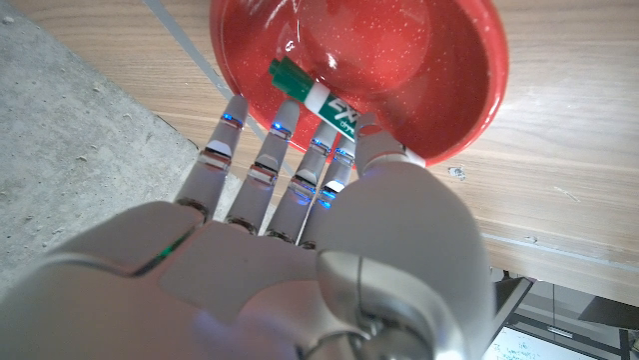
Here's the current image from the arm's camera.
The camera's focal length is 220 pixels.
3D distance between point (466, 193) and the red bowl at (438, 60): 8.5 in.
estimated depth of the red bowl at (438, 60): 5.4 in.
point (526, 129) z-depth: 6.9 in.
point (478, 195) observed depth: 11.4 in.
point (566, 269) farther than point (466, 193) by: 5.2 in.
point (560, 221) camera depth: 11.1 in.
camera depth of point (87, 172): 13.2 in.
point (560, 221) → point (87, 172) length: 26.1 in.
